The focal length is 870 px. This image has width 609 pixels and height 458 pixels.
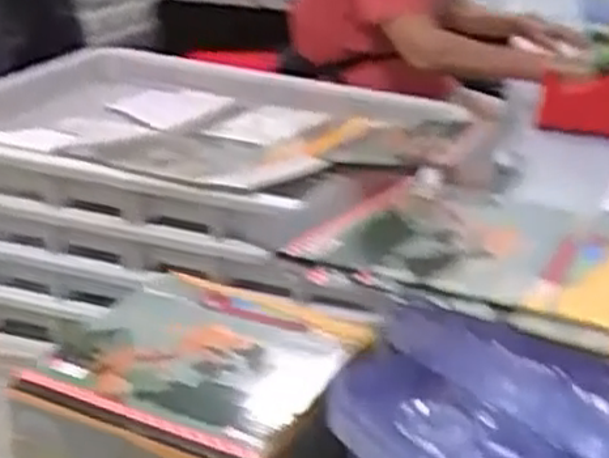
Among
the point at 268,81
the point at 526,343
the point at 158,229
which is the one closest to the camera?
the point at 526,343

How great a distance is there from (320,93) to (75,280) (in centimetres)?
46.2

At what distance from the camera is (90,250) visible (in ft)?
3.469

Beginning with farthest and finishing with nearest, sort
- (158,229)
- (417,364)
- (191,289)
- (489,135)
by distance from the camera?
(489,135) → (158,229) → (191,289) → (417,364)

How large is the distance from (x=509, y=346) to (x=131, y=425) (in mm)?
315

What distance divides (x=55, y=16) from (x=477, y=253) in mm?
1251

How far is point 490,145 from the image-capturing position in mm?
1168

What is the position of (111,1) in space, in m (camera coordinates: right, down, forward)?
(-0.437, -0.522, 2.077)

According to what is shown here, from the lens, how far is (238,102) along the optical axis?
1333mm

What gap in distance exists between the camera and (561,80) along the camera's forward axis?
1.258 meters

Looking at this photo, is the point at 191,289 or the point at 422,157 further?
the point at 422,157

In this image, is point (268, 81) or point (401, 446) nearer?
point (401, 446)

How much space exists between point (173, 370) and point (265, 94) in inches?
26.58

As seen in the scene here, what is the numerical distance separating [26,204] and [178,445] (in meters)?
0.495

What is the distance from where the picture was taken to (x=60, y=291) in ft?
3.588

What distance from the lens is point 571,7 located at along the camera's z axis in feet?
6.906

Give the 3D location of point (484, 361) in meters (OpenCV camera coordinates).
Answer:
(0.108, 0.080, 0.514)

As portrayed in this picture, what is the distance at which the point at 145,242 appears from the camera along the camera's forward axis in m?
1.030

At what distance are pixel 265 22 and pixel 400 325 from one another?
166.5cm

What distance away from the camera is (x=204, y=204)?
3.188ft

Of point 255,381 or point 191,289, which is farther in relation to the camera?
point 191,289

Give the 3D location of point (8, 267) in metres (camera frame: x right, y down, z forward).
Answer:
(-0.352, 0.047, 1.099)

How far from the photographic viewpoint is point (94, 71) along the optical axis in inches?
54.63
